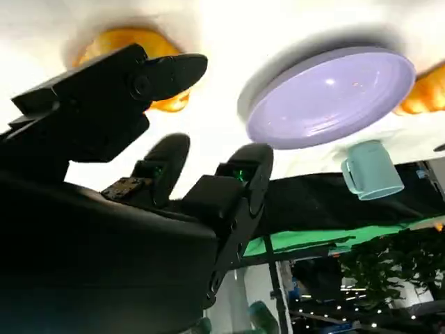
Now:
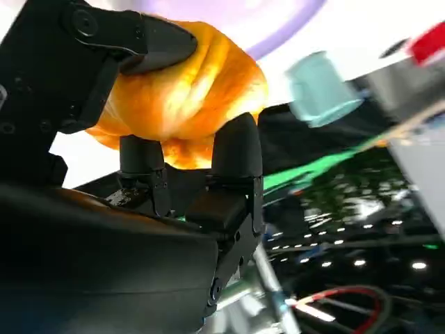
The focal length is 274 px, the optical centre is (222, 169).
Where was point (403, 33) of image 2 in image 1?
out of view
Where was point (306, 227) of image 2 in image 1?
[341, 297]
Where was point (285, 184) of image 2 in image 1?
[325, 243]
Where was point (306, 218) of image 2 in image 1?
[340, 287]
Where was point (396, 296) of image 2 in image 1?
out of view
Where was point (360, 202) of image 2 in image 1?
[405, 286]
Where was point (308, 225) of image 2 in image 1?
[342, 296]
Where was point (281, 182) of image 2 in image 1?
[321, 241]
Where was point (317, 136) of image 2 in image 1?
[365, 205]
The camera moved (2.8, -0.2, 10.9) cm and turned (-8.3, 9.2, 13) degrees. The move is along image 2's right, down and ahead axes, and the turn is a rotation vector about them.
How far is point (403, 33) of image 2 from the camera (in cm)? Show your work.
Same point in image 1: out of view, so can't triangulate
Depth by eye ≈ 47.2 cm
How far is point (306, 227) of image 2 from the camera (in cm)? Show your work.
Same point in image 1: (341, 297)
Lens distortion: small
Corrected for the turn = (341, 297) rotated by (8.3, -9.2, -13) degrees = (306, 224)
Shift in y = 224 − 227 = -3 px, too small to triangulate
Depth by eye ≈ 365.6 cm
